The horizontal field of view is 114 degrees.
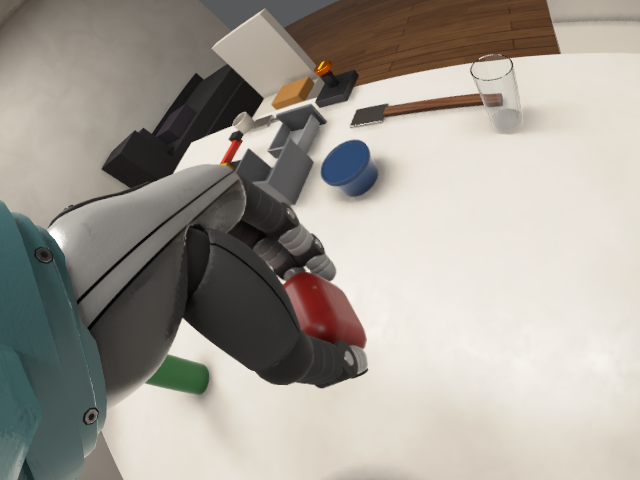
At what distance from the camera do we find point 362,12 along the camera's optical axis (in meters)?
3.045

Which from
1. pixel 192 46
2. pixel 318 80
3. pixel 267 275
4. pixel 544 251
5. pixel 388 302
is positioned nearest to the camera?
pixel 267 275

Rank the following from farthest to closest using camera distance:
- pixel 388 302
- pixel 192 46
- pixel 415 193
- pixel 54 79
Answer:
pixel 192 46, pixel 54 79, pixel 415 193, pixel 388 302

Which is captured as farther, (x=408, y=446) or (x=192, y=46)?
(x=192, y=46)

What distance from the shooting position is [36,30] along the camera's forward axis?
1818 mm

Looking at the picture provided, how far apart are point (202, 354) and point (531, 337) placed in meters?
0.647

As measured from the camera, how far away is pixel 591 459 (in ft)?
0.658

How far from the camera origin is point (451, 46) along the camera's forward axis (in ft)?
6.096

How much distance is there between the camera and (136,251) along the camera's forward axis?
6.1 centimetres

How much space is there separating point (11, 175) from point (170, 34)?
2382mm

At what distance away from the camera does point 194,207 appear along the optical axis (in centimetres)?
8.9

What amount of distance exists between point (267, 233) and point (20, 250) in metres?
0.134

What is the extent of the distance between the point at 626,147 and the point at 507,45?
1825mm

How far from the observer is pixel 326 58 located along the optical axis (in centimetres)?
289.2

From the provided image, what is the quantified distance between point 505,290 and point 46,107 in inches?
144.45

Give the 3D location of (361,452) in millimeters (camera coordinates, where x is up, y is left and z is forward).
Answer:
(-293, -57, 372)

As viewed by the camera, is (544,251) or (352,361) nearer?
(352,361)

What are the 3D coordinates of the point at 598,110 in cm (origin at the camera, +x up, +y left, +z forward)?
(21.4, -46.1, 35.7)

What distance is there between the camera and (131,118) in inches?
112.22

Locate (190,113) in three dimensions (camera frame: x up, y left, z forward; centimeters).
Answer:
(113.0, 115.6, 255.0)

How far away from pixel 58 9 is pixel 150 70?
1.395 metres

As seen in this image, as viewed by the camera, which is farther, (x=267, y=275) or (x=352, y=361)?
(x=352, y=361)

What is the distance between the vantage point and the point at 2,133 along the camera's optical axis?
182.4 centimetres
